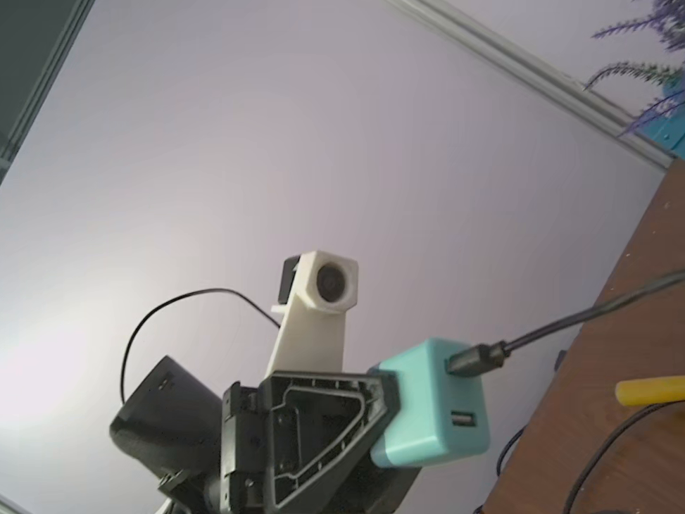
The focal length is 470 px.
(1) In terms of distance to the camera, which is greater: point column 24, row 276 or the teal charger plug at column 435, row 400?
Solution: Point column 24, row 276.
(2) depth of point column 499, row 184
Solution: 78.0 centimeters.
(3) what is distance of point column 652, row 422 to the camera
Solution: 48.7 centimeters.
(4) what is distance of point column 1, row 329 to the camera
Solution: 71.8 centimeters.
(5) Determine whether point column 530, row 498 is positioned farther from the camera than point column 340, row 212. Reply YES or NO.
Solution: NO.
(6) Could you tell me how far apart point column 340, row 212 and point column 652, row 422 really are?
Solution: 47.6 centimeters.
